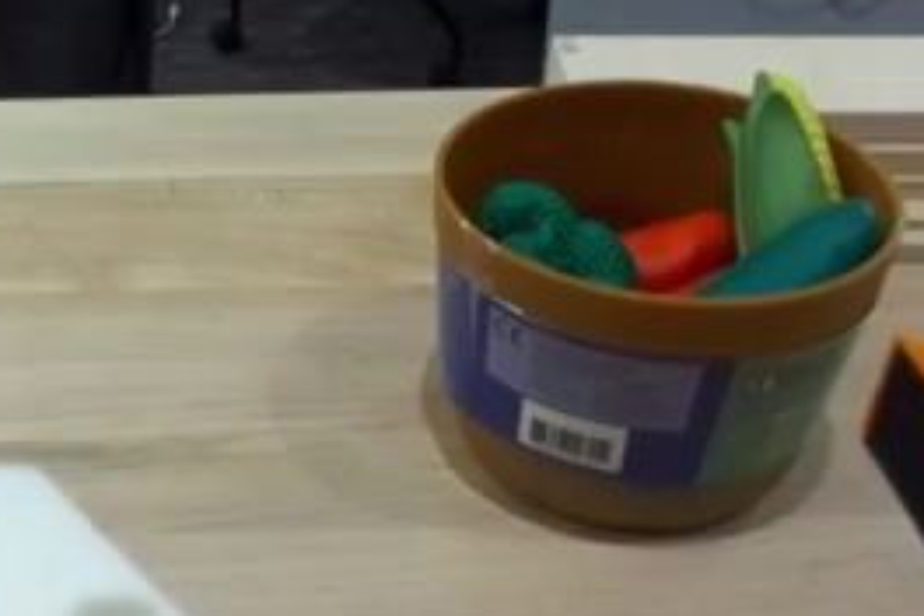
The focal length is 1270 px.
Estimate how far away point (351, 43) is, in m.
2.827
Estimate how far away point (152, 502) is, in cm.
42.0
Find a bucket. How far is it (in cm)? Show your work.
Position in the image: (656, 334)
Edges: (439, 298), (866, 318)
Size in the image = sqrt((866 - 439)^2 + (318 - 298)^2) = 427 px
Actual size: about 12.0 cm
Distance = focal length * actual size / size in the image = 1270 * 12.0 / 427 = 35.7 cm
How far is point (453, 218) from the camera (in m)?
0.376
